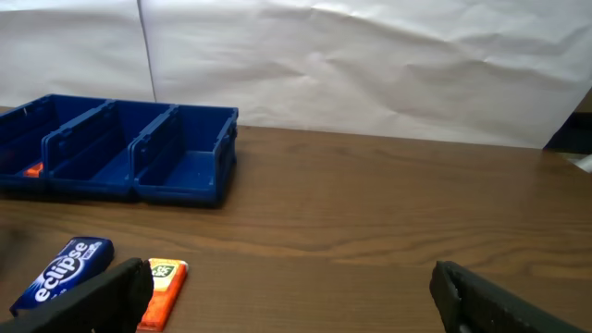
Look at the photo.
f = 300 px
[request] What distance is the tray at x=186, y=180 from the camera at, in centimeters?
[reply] 42.9
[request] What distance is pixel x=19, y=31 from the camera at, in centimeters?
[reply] 53.0
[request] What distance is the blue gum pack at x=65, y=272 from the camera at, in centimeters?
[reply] 25.6
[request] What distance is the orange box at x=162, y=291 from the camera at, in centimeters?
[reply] 25.8
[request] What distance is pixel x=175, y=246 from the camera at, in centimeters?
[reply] 32.4
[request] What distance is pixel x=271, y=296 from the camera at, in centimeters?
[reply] 28.0
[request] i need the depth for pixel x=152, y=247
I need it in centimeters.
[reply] 32.0
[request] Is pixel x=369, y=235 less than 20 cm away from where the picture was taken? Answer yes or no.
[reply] no
